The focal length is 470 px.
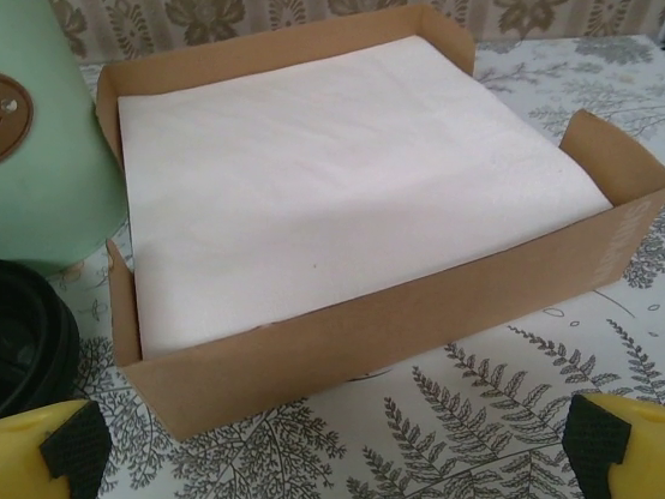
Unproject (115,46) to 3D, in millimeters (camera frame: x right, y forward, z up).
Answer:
(-200, 425, 187)

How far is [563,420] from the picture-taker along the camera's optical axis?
17.5 centimetres

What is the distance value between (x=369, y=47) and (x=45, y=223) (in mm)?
219

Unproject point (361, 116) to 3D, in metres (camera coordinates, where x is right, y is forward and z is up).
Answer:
(0.015, 0.244, 0.069)

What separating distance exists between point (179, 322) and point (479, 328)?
11.8cm

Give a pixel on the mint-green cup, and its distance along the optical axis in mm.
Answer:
(17,134), 191 mm

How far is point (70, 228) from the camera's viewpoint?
9.04 inches

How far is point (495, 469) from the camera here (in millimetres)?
164

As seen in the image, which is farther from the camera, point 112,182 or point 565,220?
point 112,182

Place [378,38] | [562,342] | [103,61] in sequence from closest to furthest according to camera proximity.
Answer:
[562,342] < [378,38] < [103,61]

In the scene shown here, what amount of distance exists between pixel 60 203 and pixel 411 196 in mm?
164

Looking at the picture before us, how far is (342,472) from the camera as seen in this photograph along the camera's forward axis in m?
0.167

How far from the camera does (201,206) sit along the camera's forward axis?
205 mm

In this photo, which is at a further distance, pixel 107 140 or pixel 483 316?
pixel 107 140

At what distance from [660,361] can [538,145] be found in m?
0.106

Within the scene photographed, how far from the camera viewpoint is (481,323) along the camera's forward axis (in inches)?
7.54

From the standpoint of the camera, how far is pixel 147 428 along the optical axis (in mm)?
181

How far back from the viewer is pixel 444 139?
0.228m
